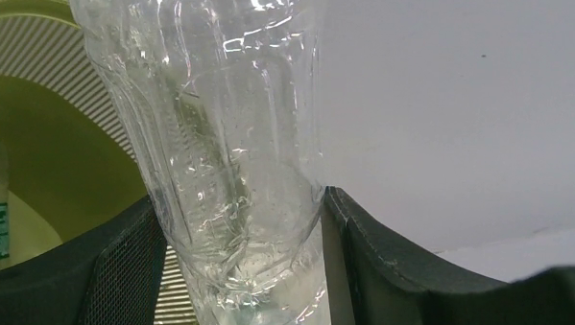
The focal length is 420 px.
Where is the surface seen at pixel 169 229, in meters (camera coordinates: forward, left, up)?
(0.134, 0.038, -0.022)

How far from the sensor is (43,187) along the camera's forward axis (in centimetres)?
45.3

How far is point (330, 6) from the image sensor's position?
13.77 inches

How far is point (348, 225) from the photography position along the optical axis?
10.6 cm

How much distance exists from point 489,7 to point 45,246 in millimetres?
538

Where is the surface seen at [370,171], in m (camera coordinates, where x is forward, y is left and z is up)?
(0.625, -0.121, -0.012)

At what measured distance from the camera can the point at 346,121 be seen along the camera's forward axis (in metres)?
0.507

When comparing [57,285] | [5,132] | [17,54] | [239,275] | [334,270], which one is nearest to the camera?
[57,285]

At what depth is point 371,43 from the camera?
15.35 inches

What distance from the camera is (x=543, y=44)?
1.316 feet

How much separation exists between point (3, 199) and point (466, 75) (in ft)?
1.619

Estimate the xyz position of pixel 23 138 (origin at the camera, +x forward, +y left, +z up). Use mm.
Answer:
(391, 258, 23)

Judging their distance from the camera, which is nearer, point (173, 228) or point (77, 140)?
point (173, 228)

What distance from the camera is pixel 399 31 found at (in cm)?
37.8

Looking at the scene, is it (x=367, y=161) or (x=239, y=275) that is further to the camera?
(x=367, y=161)

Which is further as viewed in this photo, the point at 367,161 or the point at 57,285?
the point at 367,161

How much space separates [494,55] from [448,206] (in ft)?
1.314

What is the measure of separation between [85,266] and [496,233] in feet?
3.126

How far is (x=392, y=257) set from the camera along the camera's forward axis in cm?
8.6

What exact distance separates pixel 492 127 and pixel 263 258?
1.519ft

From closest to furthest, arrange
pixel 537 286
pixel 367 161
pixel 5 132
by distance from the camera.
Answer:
pixel 537 286, pixel 5 132, pixel 367 161

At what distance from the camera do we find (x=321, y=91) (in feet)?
1.476

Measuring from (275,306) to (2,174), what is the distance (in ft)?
1.282
